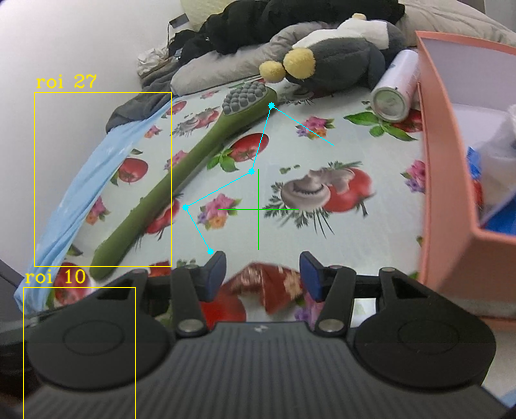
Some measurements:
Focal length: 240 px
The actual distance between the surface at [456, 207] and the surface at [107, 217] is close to 0.443 m.
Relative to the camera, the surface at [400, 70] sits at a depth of 0.282 m.
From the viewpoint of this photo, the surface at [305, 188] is 0.270 m away.
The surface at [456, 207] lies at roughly 0.084 m from the camera.
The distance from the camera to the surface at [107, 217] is 0.348 m.
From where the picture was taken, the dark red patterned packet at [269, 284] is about 0.179 m away.
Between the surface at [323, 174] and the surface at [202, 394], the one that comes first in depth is the surface at [202, 394].
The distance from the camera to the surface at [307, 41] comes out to 0.345 m.
